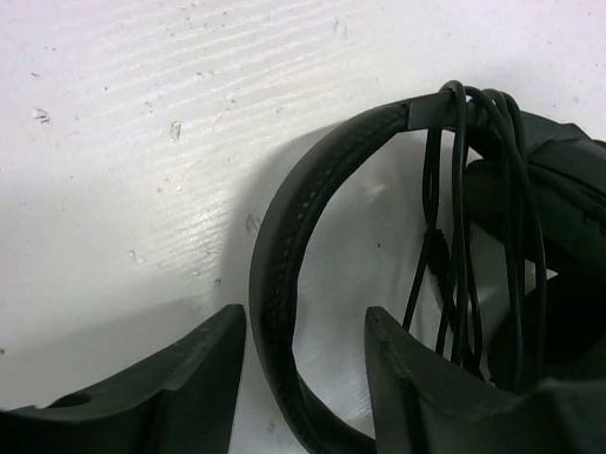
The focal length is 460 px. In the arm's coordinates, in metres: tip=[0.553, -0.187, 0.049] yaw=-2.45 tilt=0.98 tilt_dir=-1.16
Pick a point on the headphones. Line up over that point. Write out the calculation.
Headphones: at (578, 206)
Where the gripper would land: (302, 315)
Gap right in the image ~ 0.099 m
Gap up in the image ~ 0.038 m
Image right, in the arm's axes = (cos(yaw), sin(yaw)) = (cos(-2.45), sin(-2.45)) = (-0.770, -0.638)
Image up, in the arm's axes = (-sin(yaw), cos(yaw)) = (0.638, -0.770)
Move = gap right * image right + gap up * image up = 0.099 * (-0.770, -0.638) + 0.038 * (0.638, -0.770) = (-0.052, -0.092) m
Target = tip + move = (0.553, -0.187) + (-0.052, -0.092) = (0.501, -0.279) m
Length of the move = sqrt((-0.052)**2 + (-0.092)**2) = 0.106 m
Already lined up (within 0.02 m)? 0.106 >= 0.02, so no
